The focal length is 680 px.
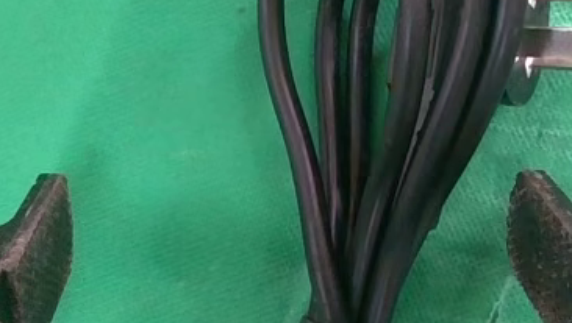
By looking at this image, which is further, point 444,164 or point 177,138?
point 177,138

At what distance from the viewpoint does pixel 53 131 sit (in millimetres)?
173

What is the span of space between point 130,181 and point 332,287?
0.204ft

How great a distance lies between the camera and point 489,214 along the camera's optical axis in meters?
0.16

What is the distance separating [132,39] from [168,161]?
0.03m

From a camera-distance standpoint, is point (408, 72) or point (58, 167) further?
point (58, 167)

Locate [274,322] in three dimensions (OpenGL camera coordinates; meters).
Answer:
(-0.003, -0.038, -0.160)

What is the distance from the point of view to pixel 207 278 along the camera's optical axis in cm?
16.4

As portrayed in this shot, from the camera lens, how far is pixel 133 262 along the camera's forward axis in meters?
0.17

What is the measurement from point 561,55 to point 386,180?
0.04 meters

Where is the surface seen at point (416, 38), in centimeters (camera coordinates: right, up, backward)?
(2.4, 2.3, -12.8)

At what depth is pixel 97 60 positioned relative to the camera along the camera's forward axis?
0.568ft

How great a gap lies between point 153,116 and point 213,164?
0.78 inches

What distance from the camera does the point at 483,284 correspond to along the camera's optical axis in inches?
6.07

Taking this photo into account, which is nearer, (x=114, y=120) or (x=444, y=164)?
(x=444, y=164)

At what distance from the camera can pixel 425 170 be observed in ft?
0.41

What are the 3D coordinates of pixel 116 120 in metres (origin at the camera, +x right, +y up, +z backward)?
(-0.043, 0.010, -0.171)

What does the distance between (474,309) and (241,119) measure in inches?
2.73

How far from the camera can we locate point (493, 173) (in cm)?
15.6

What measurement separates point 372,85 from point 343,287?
43 mm

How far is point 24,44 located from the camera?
0.18m
